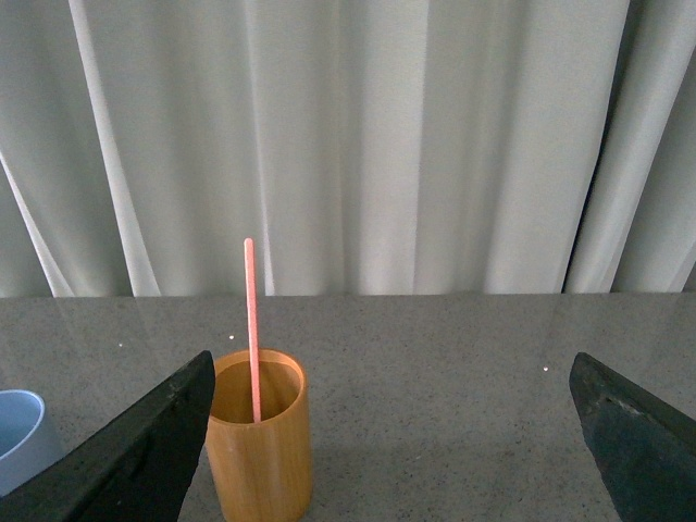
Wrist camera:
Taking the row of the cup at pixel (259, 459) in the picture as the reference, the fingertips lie above it.
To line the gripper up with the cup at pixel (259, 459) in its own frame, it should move 7 centimeters left and 19 centimeters down.
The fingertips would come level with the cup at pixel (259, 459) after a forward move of 11 centimeters.
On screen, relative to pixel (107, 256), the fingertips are lower.
